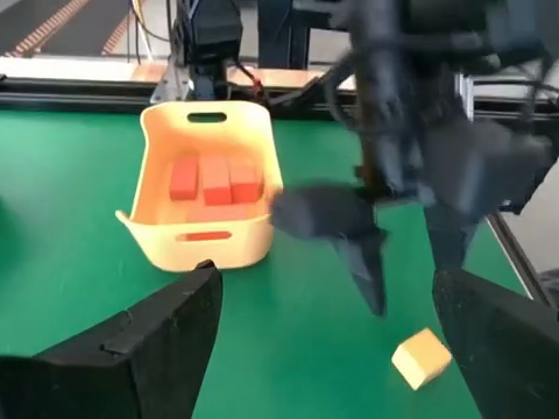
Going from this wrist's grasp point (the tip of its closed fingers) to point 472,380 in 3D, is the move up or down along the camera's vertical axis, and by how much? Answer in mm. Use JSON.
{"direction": "down", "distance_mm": 20}

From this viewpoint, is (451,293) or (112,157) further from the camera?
(112,157)

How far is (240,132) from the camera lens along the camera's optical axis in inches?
18.28

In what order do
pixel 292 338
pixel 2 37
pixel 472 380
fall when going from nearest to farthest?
pixel 472 380 < pixel 292 338 < pixel 2 37

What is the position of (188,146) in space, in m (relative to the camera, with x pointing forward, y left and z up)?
(0.470, 0.112, 0.078)

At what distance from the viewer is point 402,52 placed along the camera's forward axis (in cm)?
20.4

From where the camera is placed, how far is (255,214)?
0.416 m

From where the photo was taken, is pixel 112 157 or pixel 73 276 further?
pixel 112 157

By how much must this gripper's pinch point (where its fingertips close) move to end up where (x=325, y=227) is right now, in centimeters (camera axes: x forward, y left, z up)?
(9.8, -1.1, 1.0)

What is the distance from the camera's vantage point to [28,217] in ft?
1.354

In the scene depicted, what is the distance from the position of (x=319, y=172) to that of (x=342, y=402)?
0.918 feet

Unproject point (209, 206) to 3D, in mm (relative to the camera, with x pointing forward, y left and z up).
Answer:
(423, 78, 3)

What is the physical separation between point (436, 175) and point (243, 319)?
20.9 cm

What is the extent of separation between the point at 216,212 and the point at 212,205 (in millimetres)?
11

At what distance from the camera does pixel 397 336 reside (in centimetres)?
32.5

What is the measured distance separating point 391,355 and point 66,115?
537mm

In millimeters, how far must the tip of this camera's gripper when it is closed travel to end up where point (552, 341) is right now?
57

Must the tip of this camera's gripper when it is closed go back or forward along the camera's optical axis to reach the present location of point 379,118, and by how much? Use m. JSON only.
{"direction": "forward", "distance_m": 0.111}

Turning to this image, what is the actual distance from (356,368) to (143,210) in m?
0.248

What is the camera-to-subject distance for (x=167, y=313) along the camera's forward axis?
73 millimetres

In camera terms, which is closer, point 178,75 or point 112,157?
point 112,157

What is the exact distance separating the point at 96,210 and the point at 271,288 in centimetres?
22.0

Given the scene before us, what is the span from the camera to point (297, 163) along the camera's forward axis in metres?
0.498

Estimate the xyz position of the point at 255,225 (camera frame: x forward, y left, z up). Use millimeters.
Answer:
(320, 20, -13)

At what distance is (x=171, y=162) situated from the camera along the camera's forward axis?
0.462 m

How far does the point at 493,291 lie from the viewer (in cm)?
8.2

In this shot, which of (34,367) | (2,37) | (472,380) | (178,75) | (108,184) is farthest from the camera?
(2,37)
